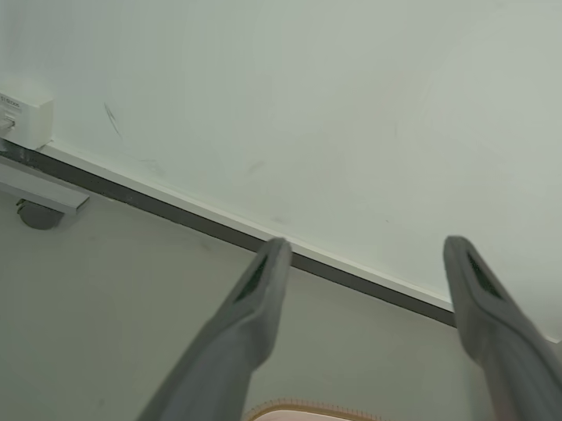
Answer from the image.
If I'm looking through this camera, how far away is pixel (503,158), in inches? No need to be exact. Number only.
24
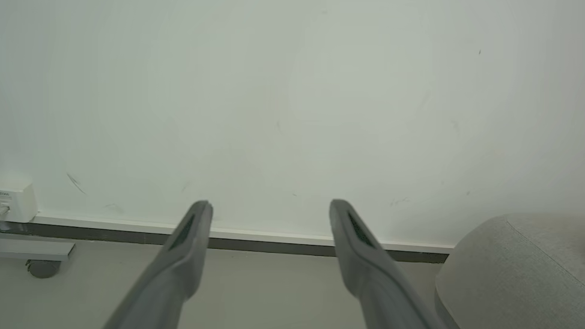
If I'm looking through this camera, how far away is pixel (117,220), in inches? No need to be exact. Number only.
28
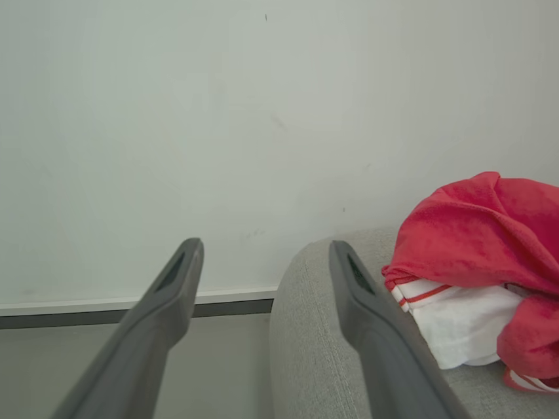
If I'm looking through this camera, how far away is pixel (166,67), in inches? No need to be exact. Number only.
20
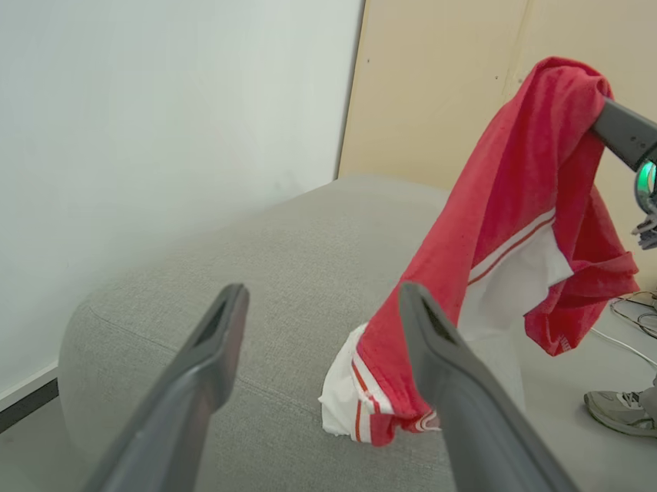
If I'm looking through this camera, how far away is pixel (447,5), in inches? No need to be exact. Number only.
51
